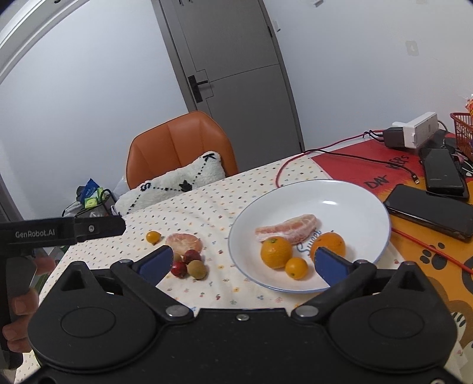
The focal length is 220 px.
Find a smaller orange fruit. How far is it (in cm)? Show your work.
Location: (296, 268)
Opposite edges: (291, 278), (301, 258)
Size in pixels = sqrt((301 - 291)^2 + (278 - 258)^2) = 22 px
True size: about 2.4 cm
Distance from the camera = focal length * true size / size in pixels = 220 * 2.4 / 22 = 24.0 cm
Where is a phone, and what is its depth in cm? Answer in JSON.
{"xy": [404, 206], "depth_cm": 26.2}
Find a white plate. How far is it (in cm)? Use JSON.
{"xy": [345, 208], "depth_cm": 29.4}
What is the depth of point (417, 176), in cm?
32.0
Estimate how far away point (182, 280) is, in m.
0.293
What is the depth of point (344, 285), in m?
0.068
